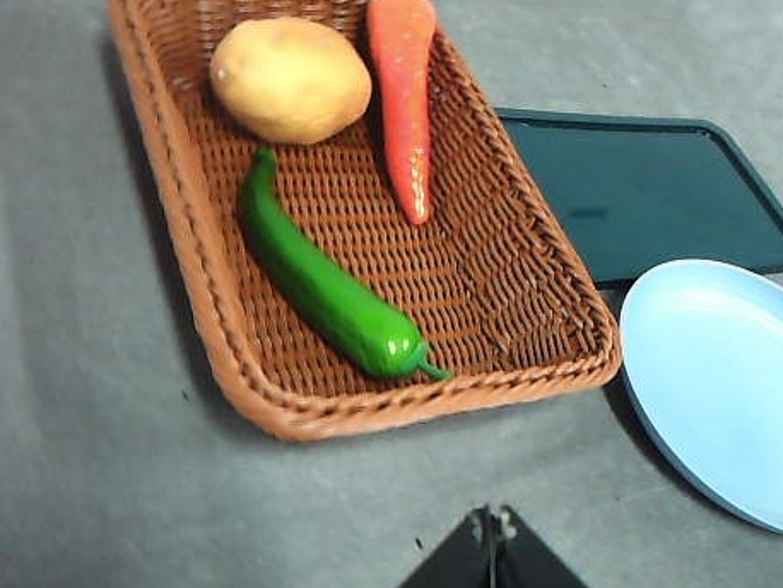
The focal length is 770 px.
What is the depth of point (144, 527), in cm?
31.0
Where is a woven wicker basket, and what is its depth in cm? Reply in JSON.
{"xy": [226, 323], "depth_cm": 30.4}
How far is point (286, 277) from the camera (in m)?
0.372
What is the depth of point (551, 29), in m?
0.678
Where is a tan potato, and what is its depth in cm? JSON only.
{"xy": [289, 79], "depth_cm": 39.9}
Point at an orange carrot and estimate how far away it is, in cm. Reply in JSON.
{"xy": [404, 89], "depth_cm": 44.5}
